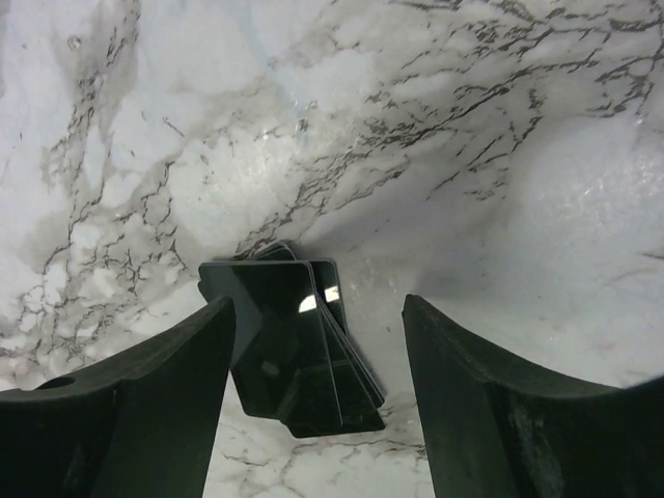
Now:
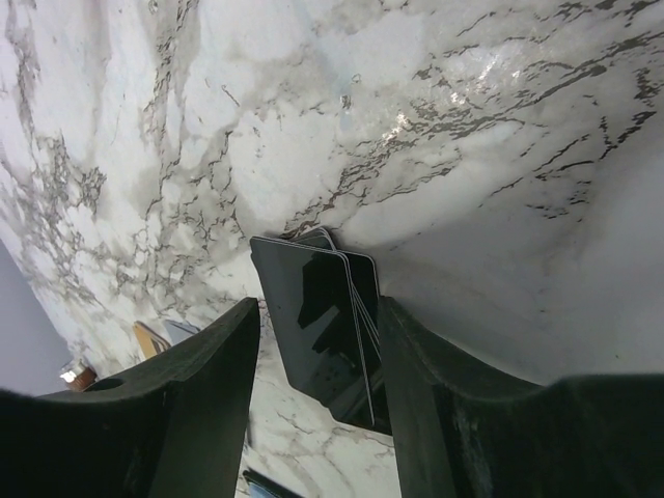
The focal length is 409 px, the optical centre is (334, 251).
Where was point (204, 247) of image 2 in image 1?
[131, 289]
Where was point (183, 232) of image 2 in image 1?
[100, 279]
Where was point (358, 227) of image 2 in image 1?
[317, 235]
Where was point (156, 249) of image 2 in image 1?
[56, 306]
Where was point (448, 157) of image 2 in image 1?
[399, 162]
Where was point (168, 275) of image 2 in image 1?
[74, 333]
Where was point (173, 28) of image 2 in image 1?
[101, 64]
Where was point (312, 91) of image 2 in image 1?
[268, 118]
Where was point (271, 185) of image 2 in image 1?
[220, 209]
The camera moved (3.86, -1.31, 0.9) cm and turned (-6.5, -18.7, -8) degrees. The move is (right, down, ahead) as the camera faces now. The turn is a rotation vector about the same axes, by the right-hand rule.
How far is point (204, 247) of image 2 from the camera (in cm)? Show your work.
Match in image 1: (131, 289)
Lens distortion: small
Without the rotation = (131, 289) rotated by (6.5, 18.7, 8) degrees = (279, 224)
Disparity in x = 279 - 204 = 75 px
Pixels from centre = 279 - 334 = -55 px
Depth = (focal length * move right - pixels from centre * move ahead) / disparity = (409 * 3.86 - (-55) * 0.9) / 75 = (1578.74 - (-49.5)) / 75 = 1628.24 / 75 = 21.7 cm
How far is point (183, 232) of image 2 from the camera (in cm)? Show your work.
Match in image 1: (100, 279)
Lens distortion: small
Without the rotation = (100, 279) rotated by (6.5, 18.7, 8) degrees = (255, 211)
Disparity in x = 255 - 183 = 72 px
Pixels from centre = 255 - 334 = -79 px
Depth = (focal length * move right - pixels from centre * move ahead) / disparity = (409 * 3.86 - (-79) * 0.9) / 72 = (1578.74 - (-71.1)) / 72 = 1649.84 / 72 = 22.9 cm
